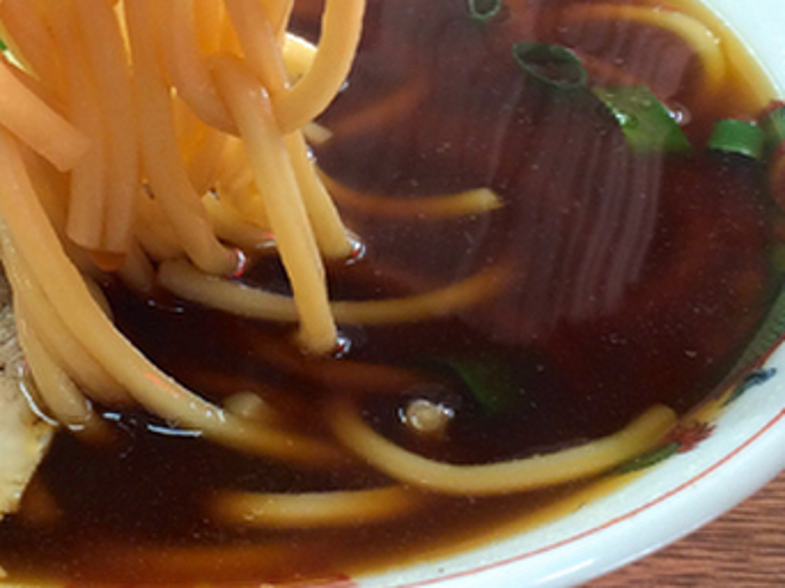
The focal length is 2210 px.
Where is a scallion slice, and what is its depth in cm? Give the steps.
Pixel: (643, 118)
Edge pixels: (600, 86), (689, 150)
Size in the image = sqrt((689 - 600)^2 + (150 - 86)^2) = 110 px
Actual size ≈ 2.0 cm
Distance from the camera = focal length * actual size / size in the image = 2210 * 2.0 / 110 = 40.2 cm
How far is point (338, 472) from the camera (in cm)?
33.2
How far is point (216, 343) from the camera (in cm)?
35.4
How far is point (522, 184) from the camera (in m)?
0.38
